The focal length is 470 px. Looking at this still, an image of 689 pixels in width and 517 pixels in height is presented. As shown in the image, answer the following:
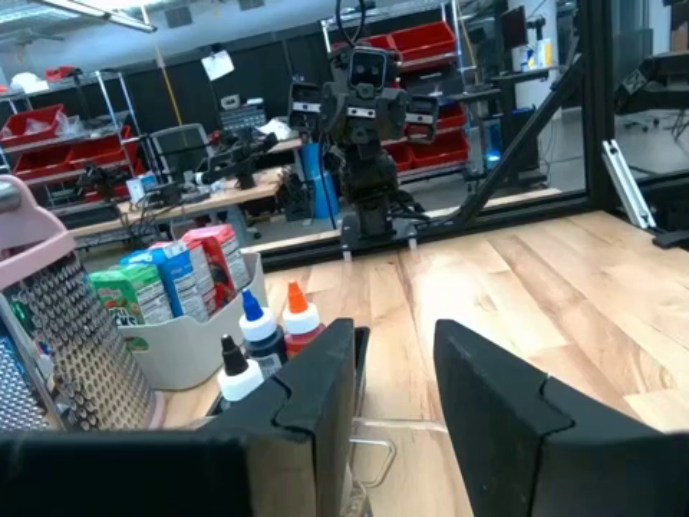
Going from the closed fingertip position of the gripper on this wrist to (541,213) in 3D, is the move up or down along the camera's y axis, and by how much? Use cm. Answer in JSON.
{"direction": "up", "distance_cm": 9.4}

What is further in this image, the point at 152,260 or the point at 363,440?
the point at 152,260

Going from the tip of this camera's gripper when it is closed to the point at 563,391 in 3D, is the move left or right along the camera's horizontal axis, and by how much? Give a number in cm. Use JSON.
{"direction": "right", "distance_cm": 2.0}

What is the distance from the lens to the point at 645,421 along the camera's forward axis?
0.31 metres

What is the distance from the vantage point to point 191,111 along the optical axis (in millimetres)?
4704

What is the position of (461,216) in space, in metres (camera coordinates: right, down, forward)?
(0.190, -0.069, 0.752)

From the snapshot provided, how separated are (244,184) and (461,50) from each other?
3.13 m

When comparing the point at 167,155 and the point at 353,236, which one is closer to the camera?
the point at 353,236

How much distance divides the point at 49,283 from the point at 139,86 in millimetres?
4935

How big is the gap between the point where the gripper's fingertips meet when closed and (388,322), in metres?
0.43

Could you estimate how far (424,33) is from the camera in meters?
4.45

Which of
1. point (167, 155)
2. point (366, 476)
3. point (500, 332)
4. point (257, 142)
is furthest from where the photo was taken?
point (167, 155)

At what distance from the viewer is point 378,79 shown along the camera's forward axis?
0.59 m

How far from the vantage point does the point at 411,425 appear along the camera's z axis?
1.189 ft

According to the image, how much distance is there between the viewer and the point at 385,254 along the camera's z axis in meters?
0.75

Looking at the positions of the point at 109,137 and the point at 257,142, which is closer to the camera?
the point at 257,142

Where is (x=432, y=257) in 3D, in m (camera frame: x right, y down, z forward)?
(0.133, -0.001, 0.696)

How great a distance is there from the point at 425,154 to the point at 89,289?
460.5 cm

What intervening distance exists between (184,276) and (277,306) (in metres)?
0.16

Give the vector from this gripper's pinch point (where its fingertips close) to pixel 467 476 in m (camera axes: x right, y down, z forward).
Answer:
(0.010, 0.020, -0.025)

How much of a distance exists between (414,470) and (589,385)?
6.23 inches

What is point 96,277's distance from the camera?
483 millimetres

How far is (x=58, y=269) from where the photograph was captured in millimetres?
370

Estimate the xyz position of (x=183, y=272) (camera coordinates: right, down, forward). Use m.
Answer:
(-0.177, 0.015, 0.512)

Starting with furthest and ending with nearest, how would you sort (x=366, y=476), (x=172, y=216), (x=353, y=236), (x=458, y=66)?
(x=458, y=66) → (x=172, y=216) → (x=353, y=236) → (x=366, y=476)

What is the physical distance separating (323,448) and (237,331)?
50.1 centimetres

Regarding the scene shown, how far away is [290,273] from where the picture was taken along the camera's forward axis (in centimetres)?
75.7
